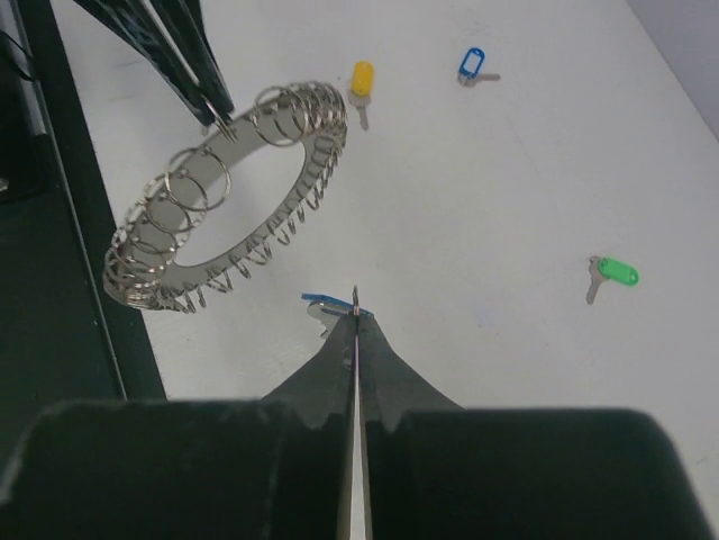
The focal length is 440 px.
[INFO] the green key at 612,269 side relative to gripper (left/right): right
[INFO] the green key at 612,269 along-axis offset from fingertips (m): 0.22
